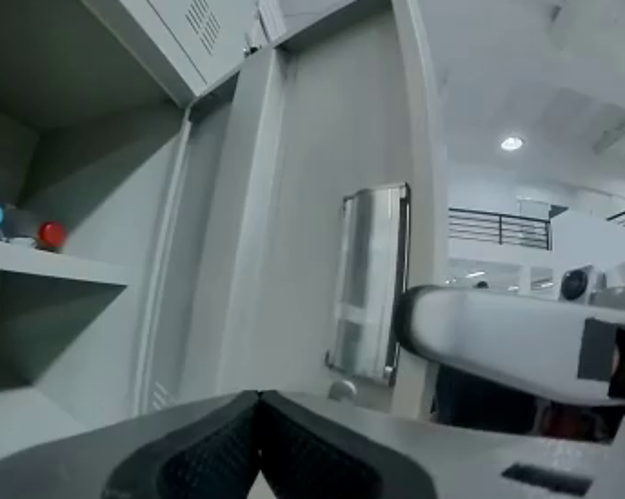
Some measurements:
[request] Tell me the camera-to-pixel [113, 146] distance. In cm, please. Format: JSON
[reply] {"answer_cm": 31}
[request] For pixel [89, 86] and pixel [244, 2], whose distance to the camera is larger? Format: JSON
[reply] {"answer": "pixel [244, 2]"}
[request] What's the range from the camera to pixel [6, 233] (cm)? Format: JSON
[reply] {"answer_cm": 20}
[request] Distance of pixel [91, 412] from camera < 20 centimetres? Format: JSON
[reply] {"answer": false}
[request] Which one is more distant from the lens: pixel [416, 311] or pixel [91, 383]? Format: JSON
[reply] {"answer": "pixel [91, 383]"}
